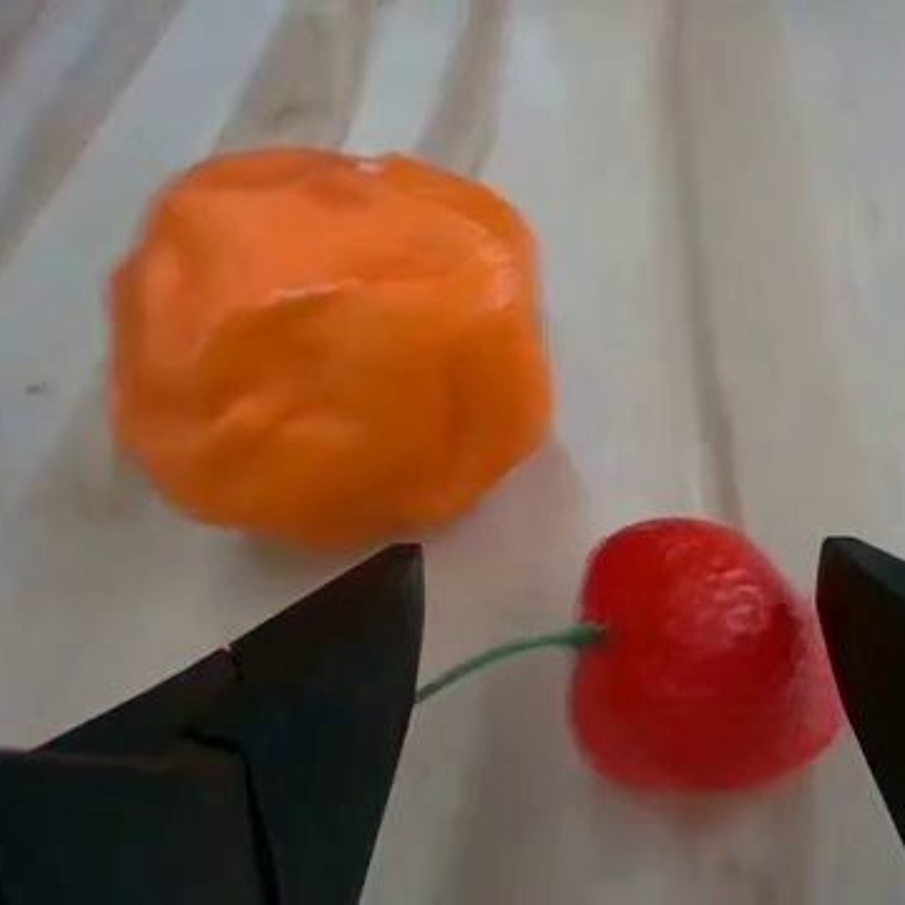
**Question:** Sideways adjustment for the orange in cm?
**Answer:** left by 4.3 centimetres

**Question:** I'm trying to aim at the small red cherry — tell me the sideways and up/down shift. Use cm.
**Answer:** right by 0.8 centimetres and down by 0.9 centimetres

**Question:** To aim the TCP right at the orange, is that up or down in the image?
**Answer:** up

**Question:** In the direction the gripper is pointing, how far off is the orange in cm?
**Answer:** 1.7 centimetres

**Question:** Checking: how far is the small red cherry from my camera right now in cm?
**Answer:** 10.9 centimetres

